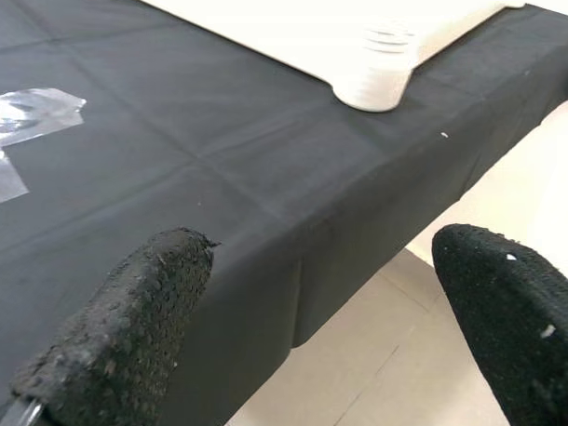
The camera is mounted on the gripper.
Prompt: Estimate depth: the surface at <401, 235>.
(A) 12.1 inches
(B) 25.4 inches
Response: (A) 12.1 inches

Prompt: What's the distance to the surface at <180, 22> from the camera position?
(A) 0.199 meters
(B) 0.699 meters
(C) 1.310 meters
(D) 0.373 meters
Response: (D) 0.373 meters

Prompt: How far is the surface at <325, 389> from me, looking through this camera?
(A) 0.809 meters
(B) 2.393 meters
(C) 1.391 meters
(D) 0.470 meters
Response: (A) 0.809 meters

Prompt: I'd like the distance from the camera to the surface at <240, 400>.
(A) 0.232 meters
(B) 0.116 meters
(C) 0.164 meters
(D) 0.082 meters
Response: (A) 0.232 meters

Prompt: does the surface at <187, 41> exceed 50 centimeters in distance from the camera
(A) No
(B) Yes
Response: (A) No

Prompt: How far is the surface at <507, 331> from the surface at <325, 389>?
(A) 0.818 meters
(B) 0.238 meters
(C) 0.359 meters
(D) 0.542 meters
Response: (A) 0.818 meters

